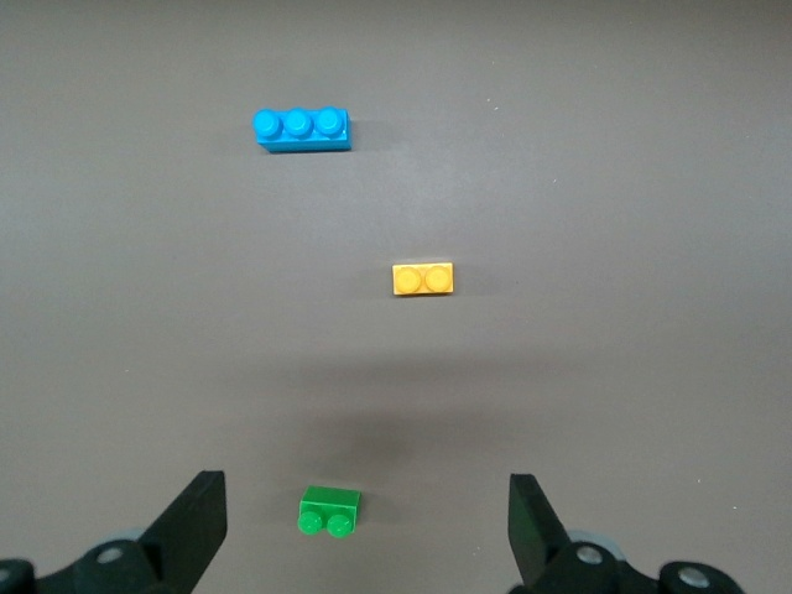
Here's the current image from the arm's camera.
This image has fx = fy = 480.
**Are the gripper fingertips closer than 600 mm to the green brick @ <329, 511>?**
yes

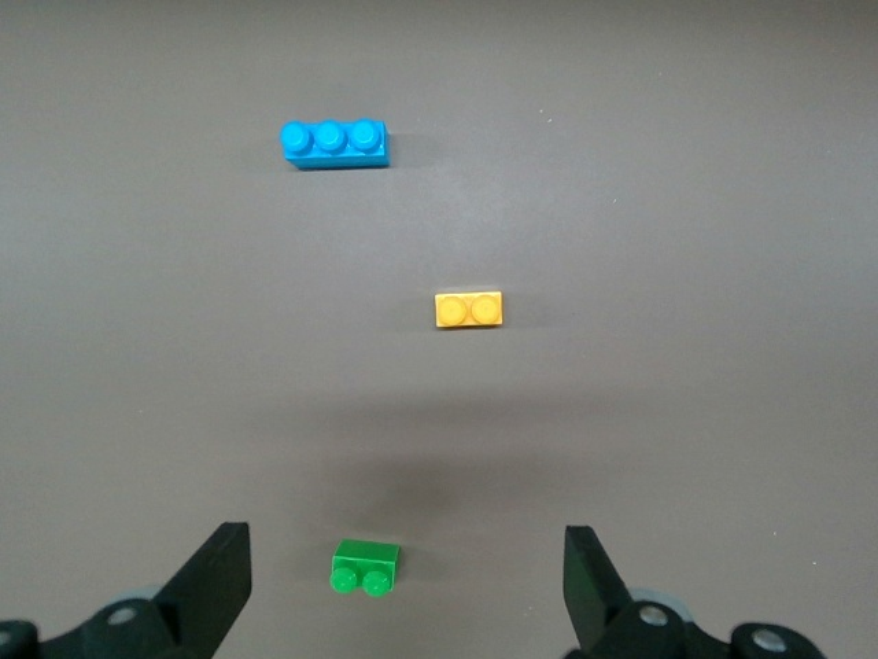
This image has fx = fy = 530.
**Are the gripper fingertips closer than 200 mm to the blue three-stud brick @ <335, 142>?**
no

